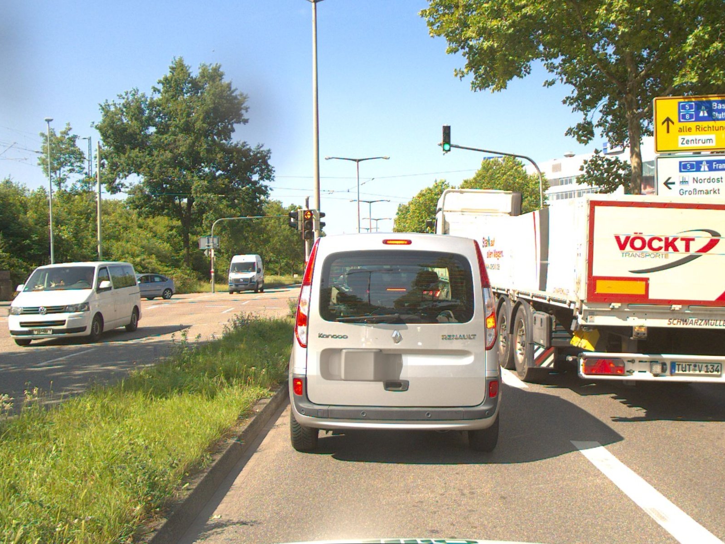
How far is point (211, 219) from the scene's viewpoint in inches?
2640

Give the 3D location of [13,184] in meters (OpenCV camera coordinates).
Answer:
(-24.39, -5.85, 51.74)

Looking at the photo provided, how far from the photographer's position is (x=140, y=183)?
75.2 m

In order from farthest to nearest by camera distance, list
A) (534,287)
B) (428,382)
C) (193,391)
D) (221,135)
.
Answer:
(221,135) > (534,287) > (193,391) > (428,382)

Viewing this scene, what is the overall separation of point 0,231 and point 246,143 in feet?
104

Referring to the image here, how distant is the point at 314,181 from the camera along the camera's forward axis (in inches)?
956

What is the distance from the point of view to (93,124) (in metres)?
69.8

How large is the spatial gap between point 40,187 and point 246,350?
4388 cm

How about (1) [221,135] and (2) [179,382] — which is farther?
(1) [221,135]

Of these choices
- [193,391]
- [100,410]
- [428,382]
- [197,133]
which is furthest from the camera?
[197,133]

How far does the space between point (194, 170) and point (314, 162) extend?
52158mm

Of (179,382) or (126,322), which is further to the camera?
(126,322)

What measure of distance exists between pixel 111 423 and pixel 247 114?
233 feet

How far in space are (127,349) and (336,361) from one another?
1053 cm

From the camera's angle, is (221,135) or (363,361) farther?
(221,135)

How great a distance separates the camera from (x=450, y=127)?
945 inches

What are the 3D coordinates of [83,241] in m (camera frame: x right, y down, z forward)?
(-20.37, -2.11, 54.00)

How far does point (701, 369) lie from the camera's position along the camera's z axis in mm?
7267

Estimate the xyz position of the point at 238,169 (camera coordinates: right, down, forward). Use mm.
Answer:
(-12547, -9863, 74081)

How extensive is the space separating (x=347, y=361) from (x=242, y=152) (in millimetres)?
68814

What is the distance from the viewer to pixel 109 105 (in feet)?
232

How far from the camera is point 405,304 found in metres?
5.78

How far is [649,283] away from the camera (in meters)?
7.01
